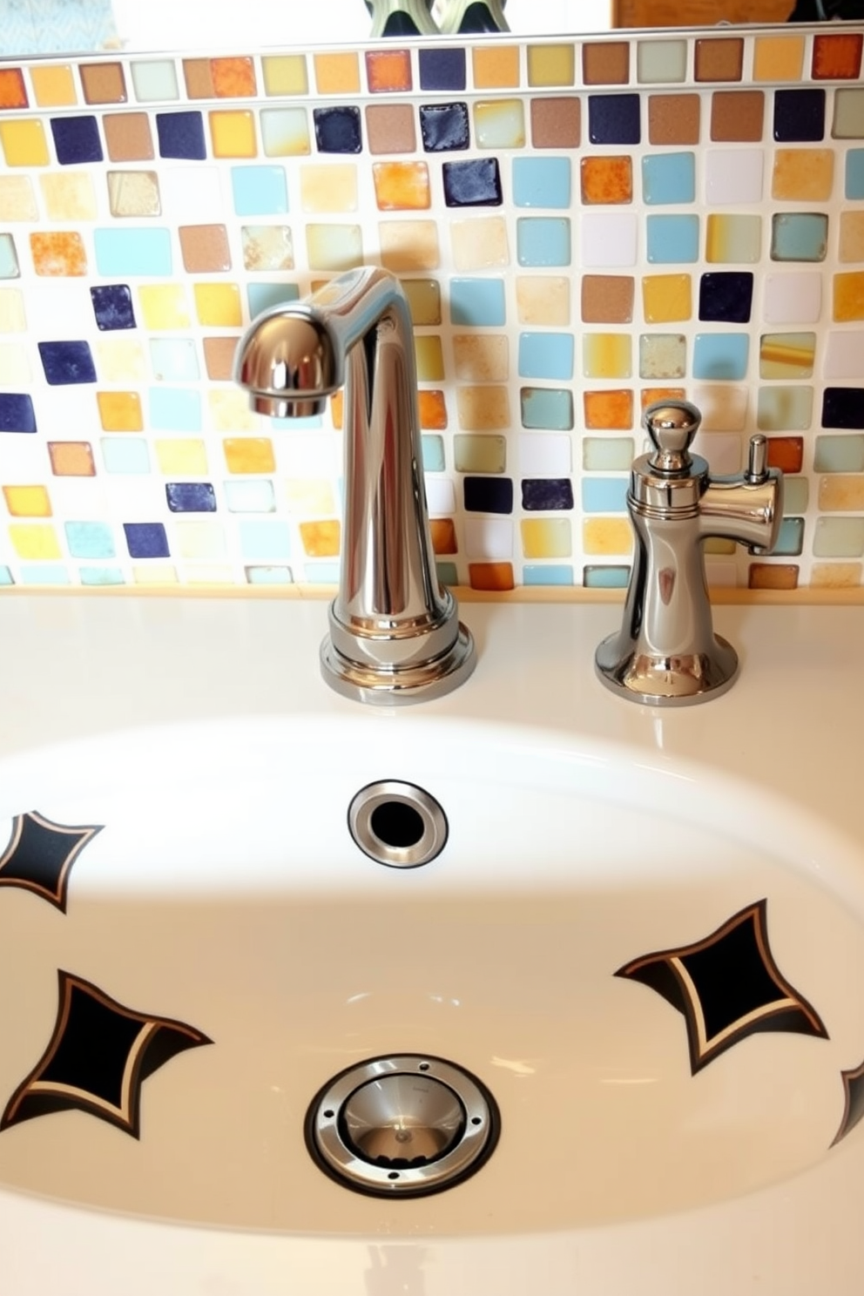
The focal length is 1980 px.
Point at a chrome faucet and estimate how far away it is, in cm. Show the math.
Pixel: (379, 481)
Endpoints: (324, 286), (414, 698)
Span in the image = √((414 − 324)² + (698 − 286)²) = 422 px
Actual span ≈ 15.0 cm
Distance = focal length × actual span / span in the image = 1980 × 15.0 / 422 = 70.4 cm
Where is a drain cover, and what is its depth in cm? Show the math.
Pixel: (401, 1125)
Endpoints: (306, 1131), (497, 1120)
Span in the image = √((497 − 306)² + (1131 − 1120)²) = 191 px
Actual span ≈ 6.7 cm
Distance = focal length × actual span / span in the image = 1980 × 6.7 / 191 = 69.5 cm
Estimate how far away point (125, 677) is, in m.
0.758
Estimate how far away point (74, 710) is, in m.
0.738
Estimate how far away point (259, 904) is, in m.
0.729
